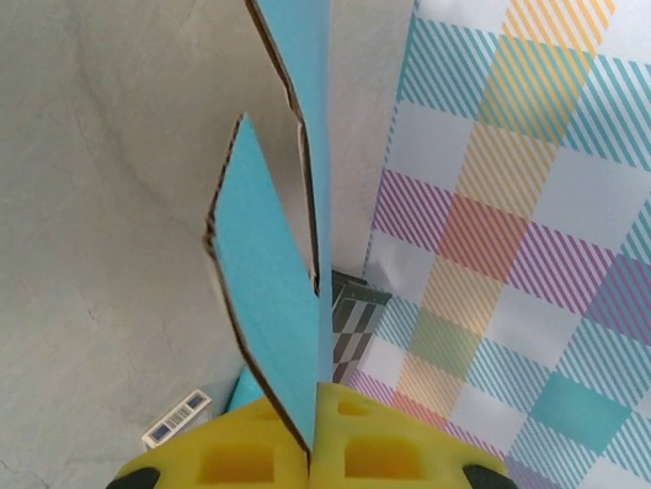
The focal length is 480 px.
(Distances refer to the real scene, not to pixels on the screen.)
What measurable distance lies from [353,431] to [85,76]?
0.21 metres

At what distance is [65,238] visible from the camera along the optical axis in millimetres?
242

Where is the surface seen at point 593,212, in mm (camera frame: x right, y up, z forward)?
(269, 32, 493)

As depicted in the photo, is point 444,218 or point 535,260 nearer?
point 535,260

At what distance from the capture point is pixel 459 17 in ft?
1.57

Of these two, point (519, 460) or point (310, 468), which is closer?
point (310, 468)

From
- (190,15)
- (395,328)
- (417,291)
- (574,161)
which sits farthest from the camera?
(395,328)

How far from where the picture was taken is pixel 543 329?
0.58 m

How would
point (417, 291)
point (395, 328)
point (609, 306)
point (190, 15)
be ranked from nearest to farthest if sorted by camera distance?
point (190, 15) → point (609, 306) → point (417, 291) → point (395, 328)

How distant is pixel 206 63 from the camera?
27.3 centimetres

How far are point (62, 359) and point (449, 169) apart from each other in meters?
0.43

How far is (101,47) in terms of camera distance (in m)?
0.22

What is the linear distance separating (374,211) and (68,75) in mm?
425

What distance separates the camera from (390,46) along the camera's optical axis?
456mm

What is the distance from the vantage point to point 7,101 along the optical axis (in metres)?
0.19

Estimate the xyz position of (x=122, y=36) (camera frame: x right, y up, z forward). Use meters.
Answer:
(-0.097, 0.099, 0.223)

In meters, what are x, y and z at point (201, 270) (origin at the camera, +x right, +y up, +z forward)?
(-0.091, -0.019, 0.350)

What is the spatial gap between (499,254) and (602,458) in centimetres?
29.3

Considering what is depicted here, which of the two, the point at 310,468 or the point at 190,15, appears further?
the point at 190,15

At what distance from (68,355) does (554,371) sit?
54.1 centimetres

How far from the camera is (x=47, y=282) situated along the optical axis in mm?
244

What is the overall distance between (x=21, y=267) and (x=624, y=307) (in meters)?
0.55

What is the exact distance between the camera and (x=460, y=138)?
20.98 inches
